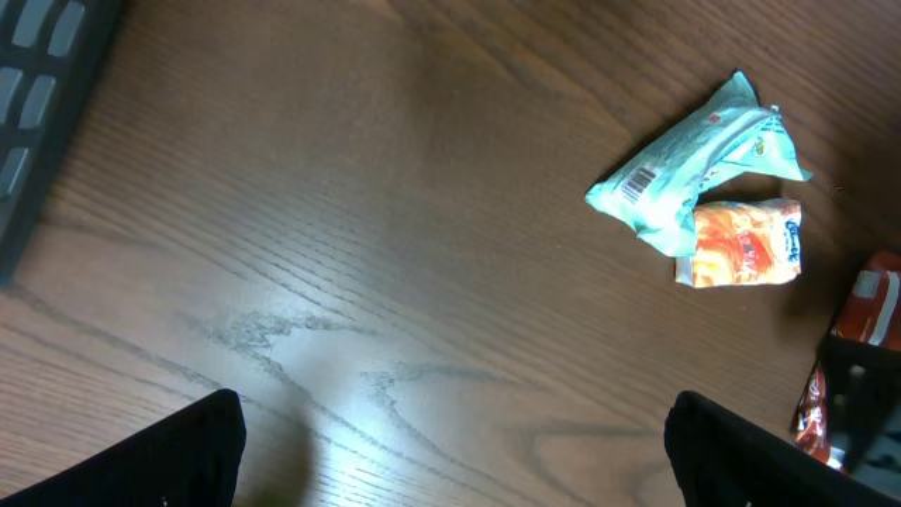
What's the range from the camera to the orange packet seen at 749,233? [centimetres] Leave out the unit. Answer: 29.0
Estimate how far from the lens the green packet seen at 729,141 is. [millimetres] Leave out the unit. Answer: 261
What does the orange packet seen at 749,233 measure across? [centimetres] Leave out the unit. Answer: 6.7
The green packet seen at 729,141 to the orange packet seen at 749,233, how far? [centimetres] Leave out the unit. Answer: 6.6
